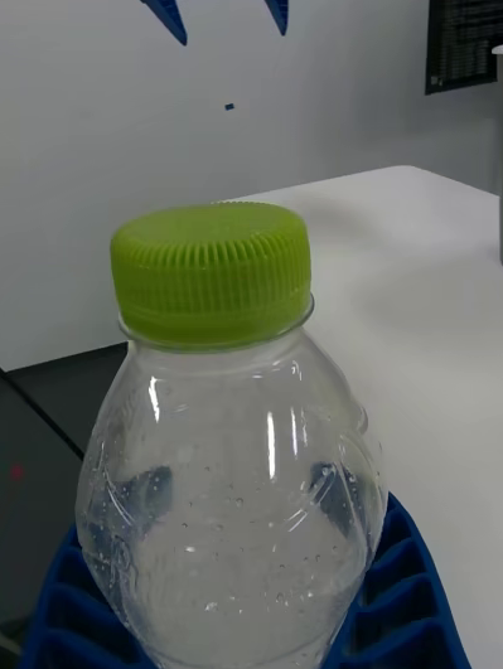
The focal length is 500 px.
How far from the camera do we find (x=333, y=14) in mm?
1651

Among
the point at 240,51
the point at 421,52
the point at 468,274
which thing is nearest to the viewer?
the point at 468,274

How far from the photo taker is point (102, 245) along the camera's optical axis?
1.824m

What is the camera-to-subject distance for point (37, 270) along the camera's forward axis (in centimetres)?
180.3

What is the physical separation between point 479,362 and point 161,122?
154.3 cm

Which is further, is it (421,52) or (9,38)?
(421,52)

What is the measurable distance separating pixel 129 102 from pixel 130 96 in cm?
2.0

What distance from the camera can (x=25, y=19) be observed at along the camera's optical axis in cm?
144.4

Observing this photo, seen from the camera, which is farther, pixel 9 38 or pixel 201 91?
pixel 201 91

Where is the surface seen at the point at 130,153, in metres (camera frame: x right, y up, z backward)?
(-0.421, 0.632, -1.700)

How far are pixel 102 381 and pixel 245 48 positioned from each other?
126.3 cm

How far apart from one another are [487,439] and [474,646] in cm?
15.2

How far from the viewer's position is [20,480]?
141.5cm

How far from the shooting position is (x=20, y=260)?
1770 millimetres

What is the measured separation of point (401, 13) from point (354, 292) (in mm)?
1605

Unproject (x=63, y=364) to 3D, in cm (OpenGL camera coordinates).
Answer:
(-74.6, -11.9, -195.8)

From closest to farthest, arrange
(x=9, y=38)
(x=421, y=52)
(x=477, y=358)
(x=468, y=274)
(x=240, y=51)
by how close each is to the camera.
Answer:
(x=477, y=358) → (x=468, y=274) → (x=9, y=38) → (x=240, y=51) → (x=421, y=52)

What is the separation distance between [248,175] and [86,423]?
3.474 feet

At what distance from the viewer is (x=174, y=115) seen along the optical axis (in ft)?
5.512

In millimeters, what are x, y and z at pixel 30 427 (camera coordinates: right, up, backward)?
(-731, -309, -1631)

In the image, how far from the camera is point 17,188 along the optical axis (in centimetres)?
165.5

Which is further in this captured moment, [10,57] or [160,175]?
[160,175]

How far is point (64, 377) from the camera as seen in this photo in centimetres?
187.1
